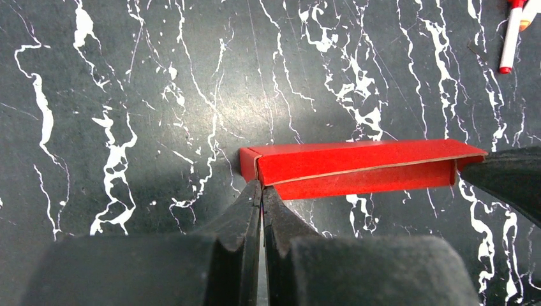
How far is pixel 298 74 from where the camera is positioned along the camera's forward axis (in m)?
0.240

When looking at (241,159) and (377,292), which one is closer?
(377,292)

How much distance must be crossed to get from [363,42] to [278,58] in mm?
86

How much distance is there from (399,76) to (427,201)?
0.129 m

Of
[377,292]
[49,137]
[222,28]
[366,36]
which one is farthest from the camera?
[366,36]

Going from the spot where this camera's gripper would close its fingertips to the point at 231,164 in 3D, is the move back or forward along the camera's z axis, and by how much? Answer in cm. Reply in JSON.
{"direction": "forward", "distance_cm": 7.5}

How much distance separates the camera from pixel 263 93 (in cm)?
23.2

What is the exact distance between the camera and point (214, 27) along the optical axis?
22.1 centimetres

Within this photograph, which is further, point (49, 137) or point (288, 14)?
point (288, 14)

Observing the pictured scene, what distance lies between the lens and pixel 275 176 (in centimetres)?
13.7

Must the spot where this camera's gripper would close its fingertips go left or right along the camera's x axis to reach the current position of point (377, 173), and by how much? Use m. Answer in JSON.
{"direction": "right", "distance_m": 0.072}

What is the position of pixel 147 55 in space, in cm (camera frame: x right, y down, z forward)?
(-8.9, -7.6, 20.8)

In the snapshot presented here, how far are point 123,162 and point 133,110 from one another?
39 millimetres

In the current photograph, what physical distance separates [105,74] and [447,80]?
0.317 m

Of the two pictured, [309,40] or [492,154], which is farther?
[309,40]

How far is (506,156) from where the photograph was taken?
0.145 metres

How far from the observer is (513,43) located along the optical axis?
29.4 cm

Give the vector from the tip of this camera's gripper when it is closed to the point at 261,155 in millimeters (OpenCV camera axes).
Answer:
(0, -18, 11)

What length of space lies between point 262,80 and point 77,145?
0.486 feet

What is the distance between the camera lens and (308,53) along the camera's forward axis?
24.2 centimetres

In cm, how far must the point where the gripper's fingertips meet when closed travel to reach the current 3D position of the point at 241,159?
7.4

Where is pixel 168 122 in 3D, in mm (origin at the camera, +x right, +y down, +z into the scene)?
(-75, -25, 212)

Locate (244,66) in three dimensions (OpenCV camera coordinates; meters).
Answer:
(-0.018, -0.074, 0.227)

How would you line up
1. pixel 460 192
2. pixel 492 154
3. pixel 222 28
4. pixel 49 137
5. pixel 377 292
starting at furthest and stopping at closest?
pixel 460 192 > pixel 222 28 > pixel 49 137 > pixel 492 154 > pixel 377 292

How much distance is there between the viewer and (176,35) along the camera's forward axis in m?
0.213

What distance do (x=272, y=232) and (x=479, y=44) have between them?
0.342 metres

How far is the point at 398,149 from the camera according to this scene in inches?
6.38
